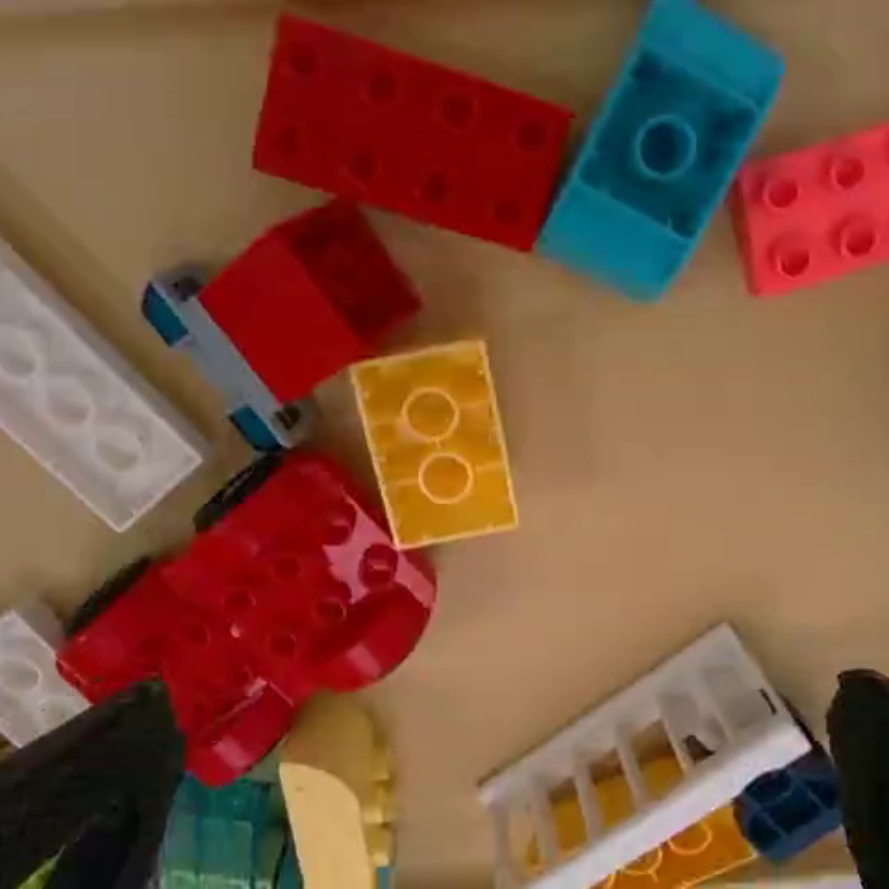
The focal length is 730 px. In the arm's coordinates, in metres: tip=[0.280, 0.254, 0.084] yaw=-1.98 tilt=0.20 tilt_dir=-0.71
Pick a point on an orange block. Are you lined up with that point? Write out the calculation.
Orange block: pixel (684, 851)
Spot straight below the gripper: (485, 492)
Gap right in the image ≈ 0.058 m
Gap up in the image ≈ -0.116 m
Image right, in the arm's axes = (cos(yaw), sin(yaw)) = (cos(-1.98), sin(-1.98)) = (-0.398, -0.917)
Image up, in the arm's axes = (-sin(yaw), cos(yaw)) = (0.917, -0.398)
Move = gap right × image right + gap up × image up = 0.058 × (-0.398, -0.917) + (-0.116) × (0.917, -0.398) = (-0.129, -0.007) m
Target = tip + move = (0.280, 0.254) + (-0.129, -0.007) = (0.151, 0.247) m
Distance to move = √((-0.129)² + (-0.007)²) = 0.129 m
Lined up (within 0.02 m)? 0.129 ≥ 0.02, so no
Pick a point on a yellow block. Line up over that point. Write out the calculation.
Yellow block: pixel (436, 447)
Spot straight below the gripper: (485, 492)
Gap right in the image ≈ -0.012 m
Gap up in the image ≈ 0.012 m
Image right, in the arm's axes = (cos(yaw), sin(yaw)) = (cos(-1.98), sin(-1.98)) = (-0.398, -0.917)
Image up, in the arm's axes = (-sin(yaw), cos(yaw)) = (0.917, -0.398)
Move = gap right × image right + gap up × image up = -0.012 × (-0.398, -0.917) + 0.012 × (0.917, -0.398) = (0.016, 0.006) m
Target = tip + move = (0.280, 0.254) + (0.016, 0.006) = (0.296, 0.260) m
Distance to move = √(0.016² + 0.006²) = 0.017 m
Lined up to begin with (within 0.02 m)? 0.017 < 0.02, so yes
